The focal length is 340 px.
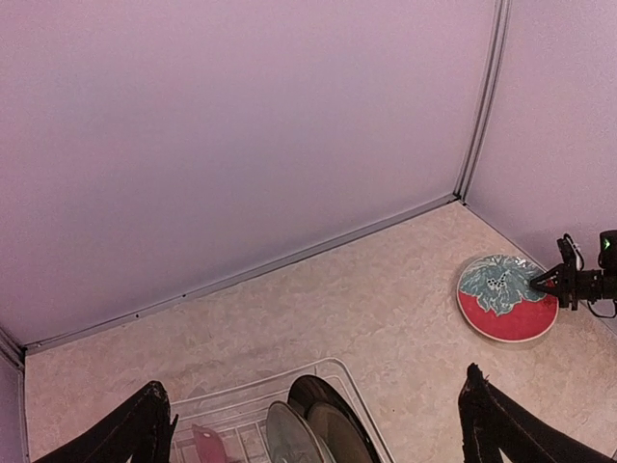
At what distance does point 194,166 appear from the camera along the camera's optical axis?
1.633 feet

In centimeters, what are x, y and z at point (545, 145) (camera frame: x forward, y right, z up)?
(65.6, 55.7, 20.6)

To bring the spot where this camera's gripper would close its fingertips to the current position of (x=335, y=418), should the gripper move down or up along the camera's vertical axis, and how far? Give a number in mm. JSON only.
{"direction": "down", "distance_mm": 120}

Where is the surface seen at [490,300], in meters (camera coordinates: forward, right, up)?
(0.604, 0.359, -0.135)

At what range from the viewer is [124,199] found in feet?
1.522

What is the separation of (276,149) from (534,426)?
1.786ft

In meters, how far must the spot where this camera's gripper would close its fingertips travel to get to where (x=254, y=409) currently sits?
0.429

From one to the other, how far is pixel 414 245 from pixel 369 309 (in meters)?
0.215

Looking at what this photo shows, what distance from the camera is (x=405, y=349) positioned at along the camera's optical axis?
1.774ft

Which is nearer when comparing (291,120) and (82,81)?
(82,81)

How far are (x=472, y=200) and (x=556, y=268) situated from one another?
0.402 m

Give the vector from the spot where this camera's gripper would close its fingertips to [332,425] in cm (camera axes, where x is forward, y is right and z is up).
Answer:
(18.2, 1.9, -12.6)

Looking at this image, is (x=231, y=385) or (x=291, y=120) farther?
(x=291, y=120)

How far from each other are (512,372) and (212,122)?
2.111 ft

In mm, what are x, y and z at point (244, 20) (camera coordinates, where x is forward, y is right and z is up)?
(397, -89, 288)

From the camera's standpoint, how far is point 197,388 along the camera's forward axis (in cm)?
47.7

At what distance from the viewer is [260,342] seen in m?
0.549

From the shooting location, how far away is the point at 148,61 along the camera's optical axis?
0.365 meters

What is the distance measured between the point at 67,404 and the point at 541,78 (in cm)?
115.0

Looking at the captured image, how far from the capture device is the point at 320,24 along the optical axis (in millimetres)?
455

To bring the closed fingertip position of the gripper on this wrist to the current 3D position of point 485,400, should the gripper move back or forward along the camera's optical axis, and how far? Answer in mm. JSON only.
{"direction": "back", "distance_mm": 17}

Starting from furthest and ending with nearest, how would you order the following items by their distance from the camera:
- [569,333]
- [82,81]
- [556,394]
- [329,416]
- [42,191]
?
[569,333] → [556,394] → [42,191] → [82,81] → [329,416]

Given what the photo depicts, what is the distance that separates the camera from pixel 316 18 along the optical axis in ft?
1.464

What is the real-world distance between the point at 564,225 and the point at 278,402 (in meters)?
0.760

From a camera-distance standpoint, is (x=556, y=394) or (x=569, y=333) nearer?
(x=556, y=394)

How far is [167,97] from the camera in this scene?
0.410 meters

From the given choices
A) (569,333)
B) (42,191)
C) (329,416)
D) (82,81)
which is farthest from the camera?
(569,333)
